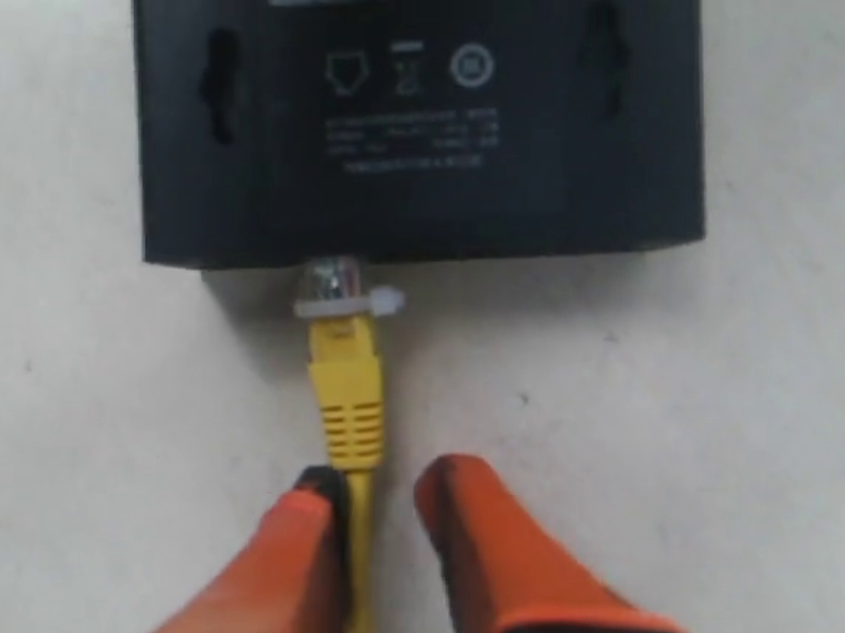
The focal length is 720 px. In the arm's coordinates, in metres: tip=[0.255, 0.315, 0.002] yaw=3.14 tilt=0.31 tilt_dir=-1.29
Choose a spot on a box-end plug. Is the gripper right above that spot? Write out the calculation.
Box-end plug: at (338, 287)
Going straight down, the gripper lands at: (401, 495)
Gap right in the picture ≈ -0.009 m
Gap up in the picture ≈ 0.039 m
Picture right, in the arm's axes = (cos(yaw), sin(yaw)) = (cos(3.14), sin(3.14)) = (-1.000, 0.002)
Picture up, in the arm's axes = (-sin(yaw), cos(yaw)) = (-0.002, -1.000)
Move = gap right * picture right + gap up * picture up = -0.009 * (-1.000, 0.002) + 0.039 * (-0.002, -1.000) = (0.009, -0.039) m
Goal = tip + move = (0.255, 0.315) + (0.009, -0.039) = (0.264, 0.276) m
Length of the move = sqrt(0.009^2 + (-0.039)^2) = 0.040 m
Lined up (within 0.02 m)? 0.040 >= 0.02, so no
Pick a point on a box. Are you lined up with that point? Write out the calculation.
Box: at (419, 147)
Going straight down, the gripper lands at: (401, 495)
Gap right in the picture ≈ 0.003 m
Gap up in the picture ≈ 0.060 m
Picture right, in the arm's axes = (cos(yaw), sin(yaw)) = (cos(3.14), sin(3.14)) = (-1.000, 0.002)
Picture up, in the arm's axes = (-sin(yaw), cos(yaw)) = (-0.002, -1.000)
Move = gap right * picture right + gap up * picture up = 0.003 * (-1.000, 0.002) + 0.060 * (-0.002, -1.000) = (-0.003, -0.060) m
Goal = tip + move = (0.255, 0.315) + (-0.003, -0.060) = (0.252, 0.255) m
Length of the move = sqrt((-0.003)^2 + (-0.060)^2) = 0.060 m
Lined up (within 0.02 m)? 0.060 >= 0.02, so no
